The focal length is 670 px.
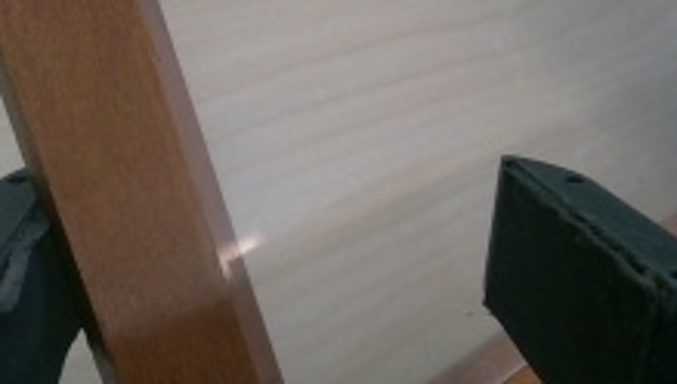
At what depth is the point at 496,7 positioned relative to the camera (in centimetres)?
26.0

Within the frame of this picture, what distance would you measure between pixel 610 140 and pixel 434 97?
74mm

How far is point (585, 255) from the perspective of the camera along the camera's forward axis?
0.267ft

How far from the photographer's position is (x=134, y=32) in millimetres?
76

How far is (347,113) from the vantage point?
7.96 inches

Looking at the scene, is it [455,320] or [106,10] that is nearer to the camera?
[106,10]

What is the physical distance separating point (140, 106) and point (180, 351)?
1.16 inches

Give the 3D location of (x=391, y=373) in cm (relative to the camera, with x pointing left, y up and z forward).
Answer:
(-1.2, -4.4, 17.1)

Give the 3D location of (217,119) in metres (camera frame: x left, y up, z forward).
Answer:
(0.033, 0.020, 0.179)

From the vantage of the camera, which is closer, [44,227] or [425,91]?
[44,227]

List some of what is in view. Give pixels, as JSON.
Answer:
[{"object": "clear panel", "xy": [496, 54]}]

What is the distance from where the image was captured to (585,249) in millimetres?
81

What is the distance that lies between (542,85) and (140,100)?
202mm

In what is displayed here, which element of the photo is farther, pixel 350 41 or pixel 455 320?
pixel 350 41

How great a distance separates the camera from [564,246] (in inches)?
3.34

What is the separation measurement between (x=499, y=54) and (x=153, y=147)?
19.3 cm

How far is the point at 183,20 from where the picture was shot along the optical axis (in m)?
0.19

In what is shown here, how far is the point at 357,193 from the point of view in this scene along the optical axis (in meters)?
0.19
